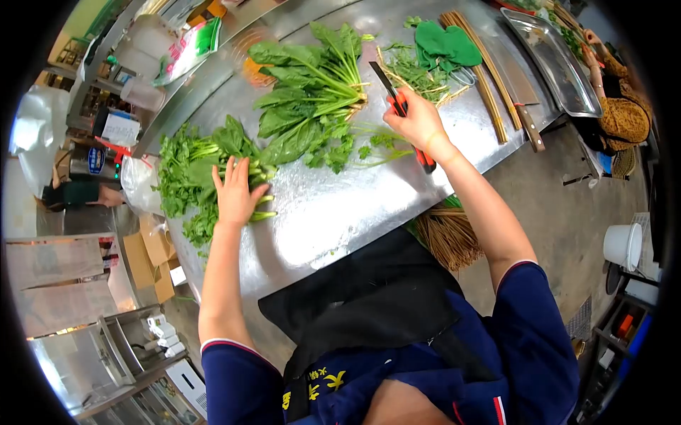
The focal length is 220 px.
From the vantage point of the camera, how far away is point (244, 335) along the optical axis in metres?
0.273

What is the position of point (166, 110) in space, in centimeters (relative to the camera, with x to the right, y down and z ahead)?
(-57.7, -35.2, 51.5)

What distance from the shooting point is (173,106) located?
20.37 inches

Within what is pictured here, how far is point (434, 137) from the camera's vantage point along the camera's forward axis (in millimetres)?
266

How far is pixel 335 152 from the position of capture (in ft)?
1.367

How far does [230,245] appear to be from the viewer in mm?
346

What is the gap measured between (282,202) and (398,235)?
0.267 m

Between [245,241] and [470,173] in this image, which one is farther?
[245,241]

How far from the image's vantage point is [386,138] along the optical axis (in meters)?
0.386

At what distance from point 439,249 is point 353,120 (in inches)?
22.75

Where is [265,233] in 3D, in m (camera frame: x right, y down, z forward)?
(-0.152, 0.044, 0.463)

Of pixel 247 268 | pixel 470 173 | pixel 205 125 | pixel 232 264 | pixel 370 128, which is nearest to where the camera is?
pixel 470 173

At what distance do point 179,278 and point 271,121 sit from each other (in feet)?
4.006

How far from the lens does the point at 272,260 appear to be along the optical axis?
1.507 feet

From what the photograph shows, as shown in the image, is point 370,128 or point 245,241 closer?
point 370,128

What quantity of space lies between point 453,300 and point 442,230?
661 millimetres

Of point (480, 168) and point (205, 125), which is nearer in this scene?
point (480, 168)

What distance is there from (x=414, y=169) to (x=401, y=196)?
2.26 inches

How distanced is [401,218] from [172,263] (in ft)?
5.044

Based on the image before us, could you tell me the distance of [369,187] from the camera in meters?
0.408

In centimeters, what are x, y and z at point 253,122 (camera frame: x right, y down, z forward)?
(-20.3, -22.6, 48.2)

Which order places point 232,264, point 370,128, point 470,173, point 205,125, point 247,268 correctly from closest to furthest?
point 470,173 → point 232,264 → point 370,128 → point 247,268 → point 205,125

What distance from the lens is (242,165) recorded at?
0.427m
